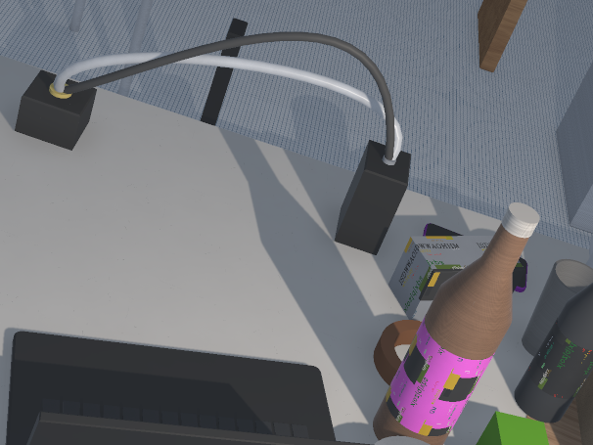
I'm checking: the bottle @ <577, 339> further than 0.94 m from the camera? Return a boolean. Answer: true
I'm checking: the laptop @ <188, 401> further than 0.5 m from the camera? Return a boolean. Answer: true
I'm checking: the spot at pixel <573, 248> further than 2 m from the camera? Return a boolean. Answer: false
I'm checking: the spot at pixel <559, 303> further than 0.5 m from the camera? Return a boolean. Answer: true
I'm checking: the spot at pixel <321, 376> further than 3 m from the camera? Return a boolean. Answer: false
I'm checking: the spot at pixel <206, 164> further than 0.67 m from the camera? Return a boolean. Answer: true
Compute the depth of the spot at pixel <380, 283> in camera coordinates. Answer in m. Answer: 1.41
